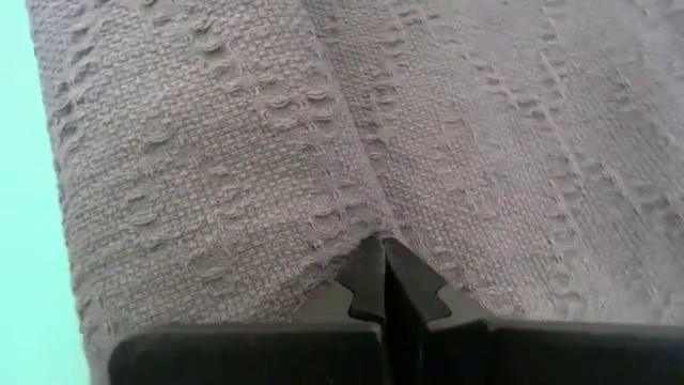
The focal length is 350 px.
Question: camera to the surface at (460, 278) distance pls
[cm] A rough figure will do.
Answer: It's roughly 11 cm from the lens.

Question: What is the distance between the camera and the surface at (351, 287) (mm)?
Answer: About 71 mm from the camera.

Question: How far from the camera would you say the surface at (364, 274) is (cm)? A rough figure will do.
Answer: Depth: 8 cm.

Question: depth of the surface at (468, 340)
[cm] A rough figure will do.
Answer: Close to 5 cm.

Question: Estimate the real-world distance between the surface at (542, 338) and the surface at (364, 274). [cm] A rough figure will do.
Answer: Roughly 5 cm.

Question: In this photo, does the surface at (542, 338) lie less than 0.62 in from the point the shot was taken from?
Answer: No

